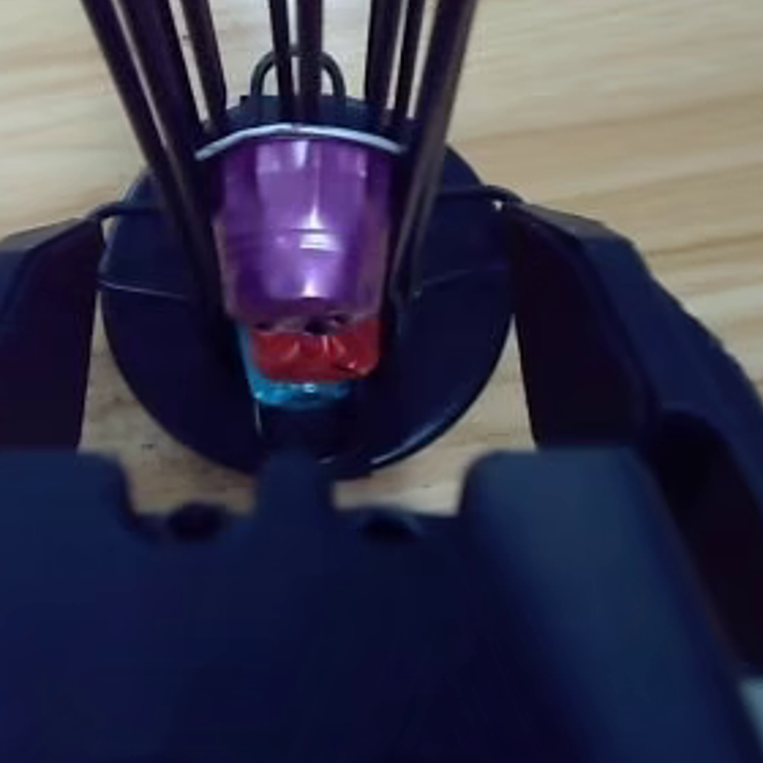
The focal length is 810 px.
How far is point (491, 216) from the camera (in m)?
0.22
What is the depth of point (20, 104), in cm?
24.9
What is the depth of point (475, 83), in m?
0.25
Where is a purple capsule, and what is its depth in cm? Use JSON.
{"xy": [303, 219], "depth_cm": 11.4}
